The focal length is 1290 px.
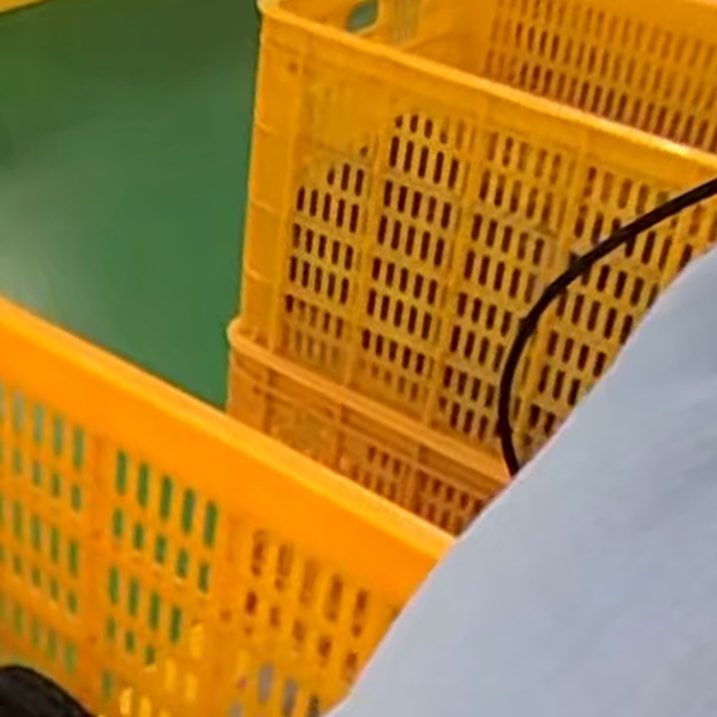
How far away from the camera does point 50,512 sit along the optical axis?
763 mm

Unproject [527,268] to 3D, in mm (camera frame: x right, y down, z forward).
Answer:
(153, -82, 1173)

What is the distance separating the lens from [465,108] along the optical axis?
3.686ft

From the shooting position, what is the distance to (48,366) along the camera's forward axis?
696 mm

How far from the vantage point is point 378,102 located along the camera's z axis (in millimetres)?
1198

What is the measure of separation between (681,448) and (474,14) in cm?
140.6

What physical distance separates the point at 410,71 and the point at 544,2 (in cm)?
39.0

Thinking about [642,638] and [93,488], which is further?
[93,488]

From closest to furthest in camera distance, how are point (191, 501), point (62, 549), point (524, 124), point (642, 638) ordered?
point (642, 638)
point (191, 501)
point (62, 549)
point (524, 124)

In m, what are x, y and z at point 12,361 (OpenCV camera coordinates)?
(-0.194, 0.002, 0.716)

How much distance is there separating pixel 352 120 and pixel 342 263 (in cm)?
14.5

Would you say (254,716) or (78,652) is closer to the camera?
(254,716)

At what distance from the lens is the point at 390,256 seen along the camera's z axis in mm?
1257

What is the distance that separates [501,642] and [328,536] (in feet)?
1.520

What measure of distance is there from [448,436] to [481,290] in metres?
0.178

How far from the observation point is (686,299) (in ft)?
0.565

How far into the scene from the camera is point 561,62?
1.504 metres

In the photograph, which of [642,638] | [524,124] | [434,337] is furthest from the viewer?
[434,337]

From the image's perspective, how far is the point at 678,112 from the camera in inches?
57.09

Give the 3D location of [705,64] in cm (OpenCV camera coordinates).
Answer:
(38.5, -32.7, 142.8)

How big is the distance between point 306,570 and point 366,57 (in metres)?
0.650

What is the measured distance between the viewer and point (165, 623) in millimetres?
741

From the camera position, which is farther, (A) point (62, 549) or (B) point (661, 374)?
(A) point (62, 549)
